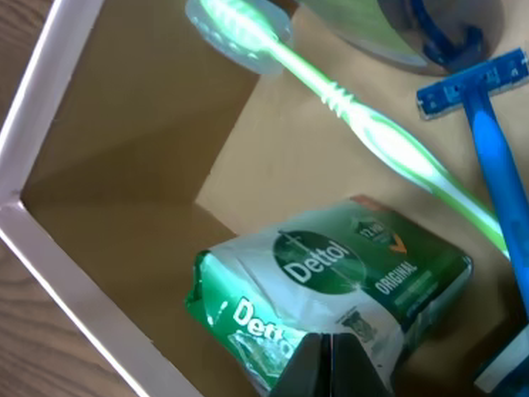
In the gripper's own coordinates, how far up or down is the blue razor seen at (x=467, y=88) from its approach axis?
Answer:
Shift 3.4 cm up.
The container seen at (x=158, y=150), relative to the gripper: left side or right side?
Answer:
The container seen at (x=158, y=150)? left.
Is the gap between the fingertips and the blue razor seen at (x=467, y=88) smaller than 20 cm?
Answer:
yes
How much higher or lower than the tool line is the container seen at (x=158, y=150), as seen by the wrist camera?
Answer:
0.7 cm up.
